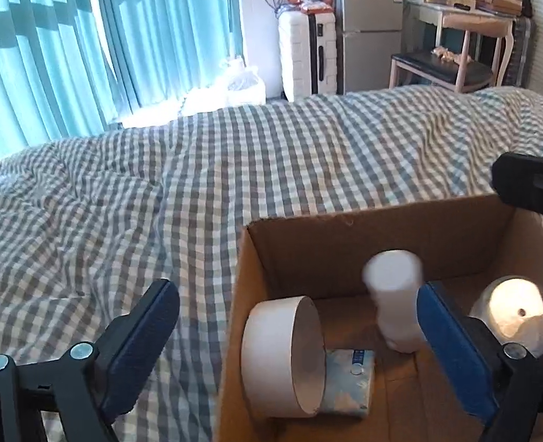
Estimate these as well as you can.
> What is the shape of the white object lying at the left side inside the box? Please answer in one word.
Cylindrical
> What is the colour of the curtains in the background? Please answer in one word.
Blue
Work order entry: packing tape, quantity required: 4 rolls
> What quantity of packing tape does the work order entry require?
4 rolls
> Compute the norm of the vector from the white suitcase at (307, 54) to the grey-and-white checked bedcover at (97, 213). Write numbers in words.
one thousand six hundred nine millimetres
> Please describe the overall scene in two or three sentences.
An open brown cardboard box rests on a bed-like surface covered with checked fabric, and it holds several white objects and a small blue packet. Dark gripper fingers are visible at the edges of the view. In the background there are curtains, a white suitcase and a wooden chair with a dark seat.
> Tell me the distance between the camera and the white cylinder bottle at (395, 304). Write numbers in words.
two hundred three millimetres
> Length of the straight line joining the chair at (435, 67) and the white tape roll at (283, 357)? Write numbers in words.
one thousand six hundred fifteen millimetres
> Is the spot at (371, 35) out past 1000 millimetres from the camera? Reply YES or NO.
YES
